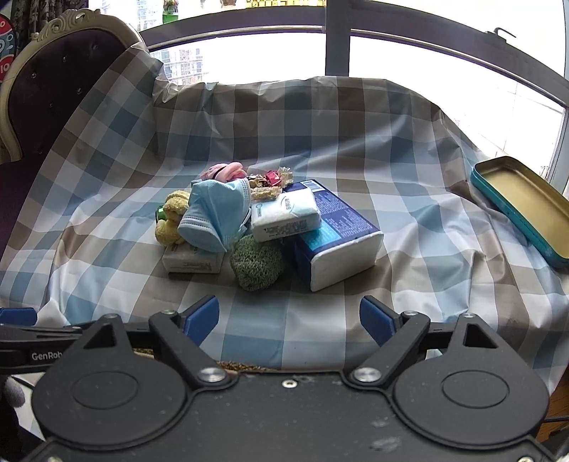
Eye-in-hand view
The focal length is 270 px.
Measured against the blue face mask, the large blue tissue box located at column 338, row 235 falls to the right in the image.
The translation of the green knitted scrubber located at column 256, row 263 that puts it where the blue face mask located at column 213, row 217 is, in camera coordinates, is 0.047 meters to the left, 0.049 meters up and 0.002 meters forward.
